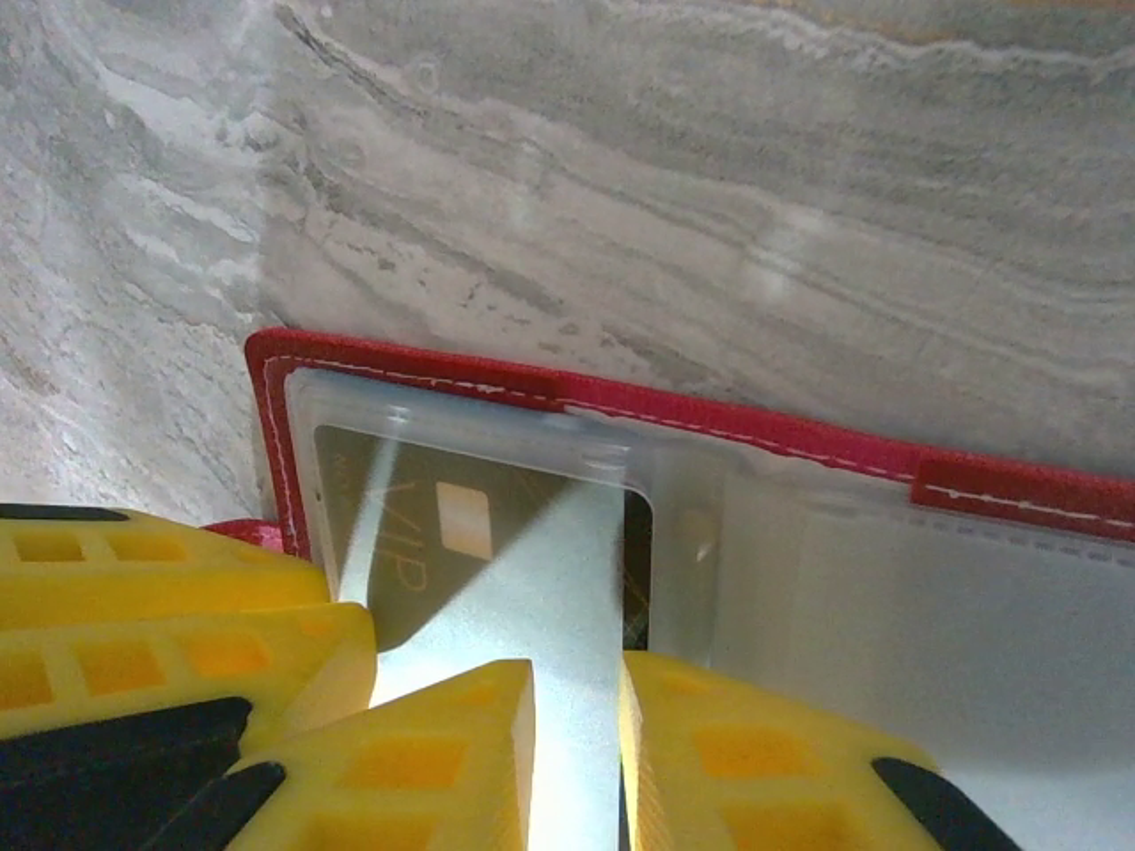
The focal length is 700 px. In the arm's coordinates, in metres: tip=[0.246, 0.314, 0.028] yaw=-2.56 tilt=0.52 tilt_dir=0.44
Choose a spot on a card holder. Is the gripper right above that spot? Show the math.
Card holder: pixel (745, 444)
Going straight down, the gripper lands at: (593, 667)
Gap right in the image ≈ 0.017 m
Gap up in the image ≈ 0.035 m
Image right, in the arm's axes = (cos(yaw), sin(yaw)) = (cos(-2.56), sin(-2.56)) = (-0.836, -0.549)
Image up, in the arm's axes = (-sin(yaw), cos(yaw)) = (0.549, -0.836)
Move = gap right × image right + gap up × image up = 0.017 × (-0.836, -0.549) + 0.035 × (0.549, -0.836) = (0.005, -0.039) m
New position = tip + move = (0.246, 0.314) + (0.005, -0.039) = (0.251, 0.275) m
Distance to move = √(0.005² + (-0.039)²) = 0.039 m
Lined up (within 0.02 m)? 0.039 ≥ 0.02, so no
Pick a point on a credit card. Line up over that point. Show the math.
Credit card: pixel (479, 550)
Going straight down, the gripper lands at: (593, 667)
Gap right in the image ≈ -0.018 m
Gap up in the image ≈ 0.014 m
Image right, in the arm's axes = (cos(yaw), sin(yaw)) = (cos(-2.56), sin(-2.56)) = (-0.836, -0.549)
Image up, in the arm's axes = (-sin(yaw), cos(yaw)) = (0.549, -0.836)
Move = gap right × image right + gap up × image up = -0.018 × (-0.836, -0.549) + 0.014 × (0.549, -0.836) = (0.023, -0.002) m
New position = tip + move = (0.246, 0.314) + (0.023, -0.002) = (0.269, 0.312) m
Distance to move = √(0.023² + (-0.002)²) = 0.023 m
Already lined up (within 0.02 m)? 0.023 ≥ 0.02, so no
